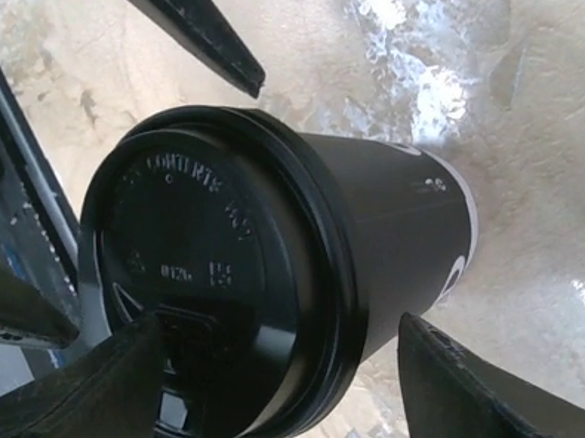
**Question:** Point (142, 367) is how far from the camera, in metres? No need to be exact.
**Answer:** 0.12

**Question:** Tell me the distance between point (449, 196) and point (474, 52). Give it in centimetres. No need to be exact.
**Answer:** 6

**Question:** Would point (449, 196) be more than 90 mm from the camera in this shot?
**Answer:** yes

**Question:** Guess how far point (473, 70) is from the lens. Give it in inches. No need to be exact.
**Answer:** 8

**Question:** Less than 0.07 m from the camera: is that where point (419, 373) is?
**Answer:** no

